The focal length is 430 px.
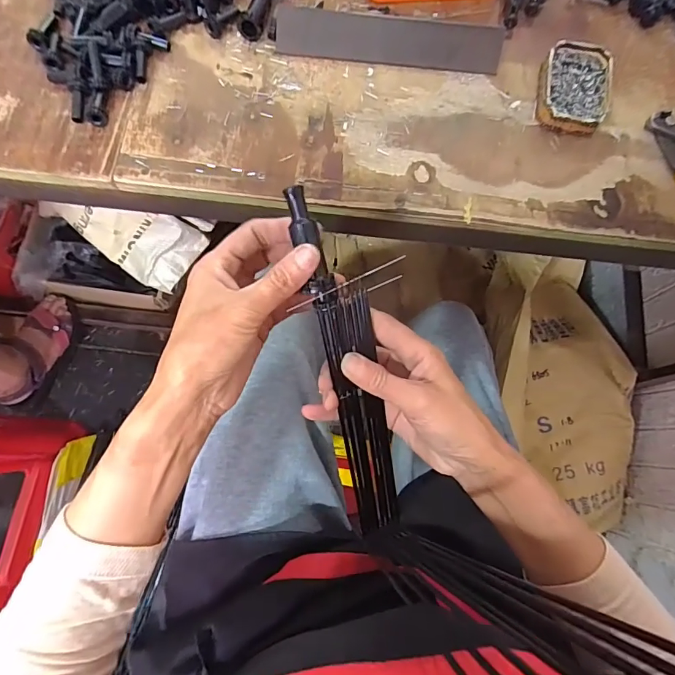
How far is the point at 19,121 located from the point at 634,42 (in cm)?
60.2

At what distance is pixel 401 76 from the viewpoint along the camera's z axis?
42.4cm

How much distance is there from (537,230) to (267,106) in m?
0.278

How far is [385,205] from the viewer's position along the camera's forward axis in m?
0.391

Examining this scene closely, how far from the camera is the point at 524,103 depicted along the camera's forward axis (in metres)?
0.418

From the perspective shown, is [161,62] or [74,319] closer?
[161,62]

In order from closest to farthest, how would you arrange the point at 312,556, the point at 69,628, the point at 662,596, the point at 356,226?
the point at 69,628
the point at 312,556
the point at 356,226
the point at 662,596

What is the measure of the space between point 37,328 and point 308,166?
747 millimetres

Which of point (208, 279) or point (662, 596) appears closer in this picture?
point (208, 279)

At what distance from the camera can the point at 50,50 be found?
1.336ft

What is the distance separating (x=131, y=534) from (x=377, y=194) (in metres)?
0.326

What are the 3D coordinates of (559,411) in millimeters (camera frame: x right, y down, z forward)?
(454, 151, 886)

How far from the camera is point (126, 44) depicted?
40.8 cm

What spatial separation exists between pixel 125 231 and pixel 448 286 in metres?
0.767

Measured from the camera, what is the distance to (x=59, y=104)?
0.404 meters

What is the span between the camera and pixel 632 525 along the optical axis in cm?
89.9

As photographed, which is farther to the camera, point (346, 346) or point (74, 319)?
point (74, 319)

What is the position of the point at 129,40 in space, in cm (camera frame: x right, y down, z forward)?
(-19.6, -28.0, 41.0)

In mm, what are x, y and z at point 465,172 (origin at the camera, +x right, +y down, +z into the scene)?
(118, -152, 400)

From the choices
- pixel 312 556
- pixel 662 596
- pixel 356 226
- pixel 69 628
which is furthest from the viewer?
pixel 662 596

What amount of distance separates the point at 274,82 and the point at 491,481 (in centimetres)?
40.3

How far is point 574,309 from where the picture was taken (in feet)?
3.082

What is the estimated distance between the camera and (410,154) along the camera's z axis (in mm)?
405
